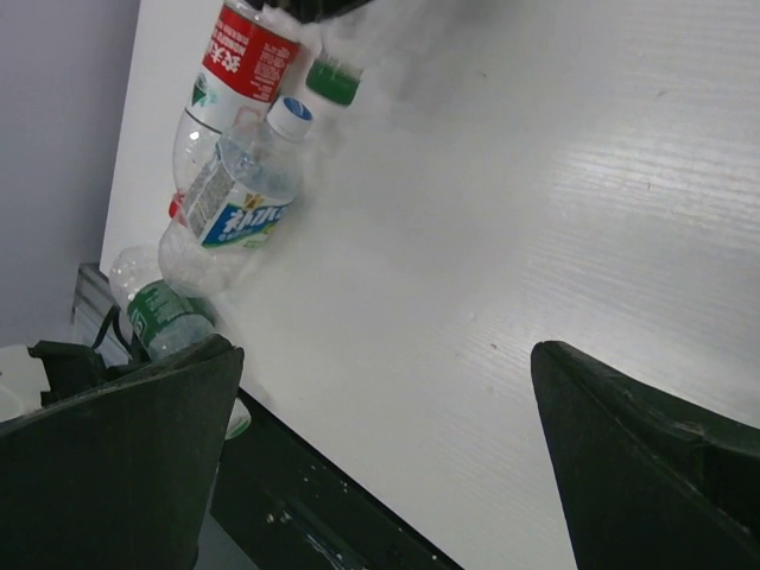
I need the 3D location of the bottle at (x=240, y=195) in the camera's coordinate frame (x right, y down, z forward). What is it in cm? Answer: -11.5, -6.6, 38.6
